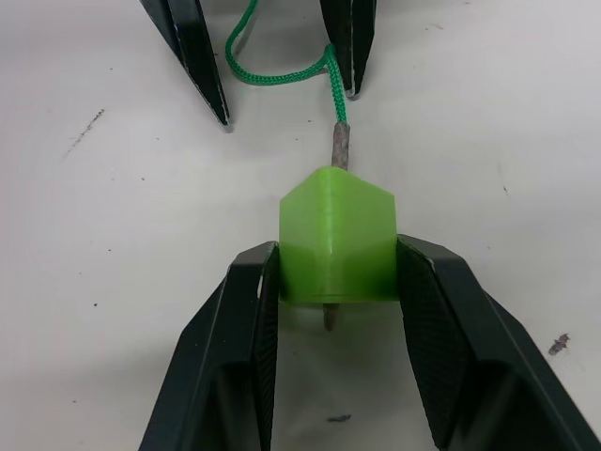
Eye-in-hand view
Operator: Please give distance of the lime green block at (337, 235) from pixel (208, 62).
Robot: About 6.7 centimeters, straight-line.
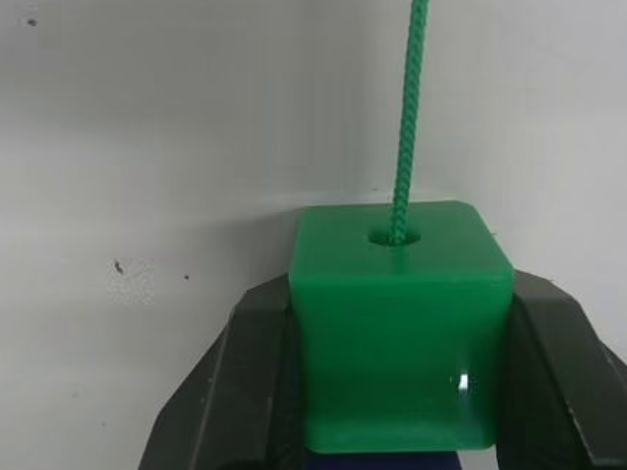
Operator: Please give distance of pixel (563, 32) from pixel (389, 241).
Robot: About 4.1 centimeters, straight-line.
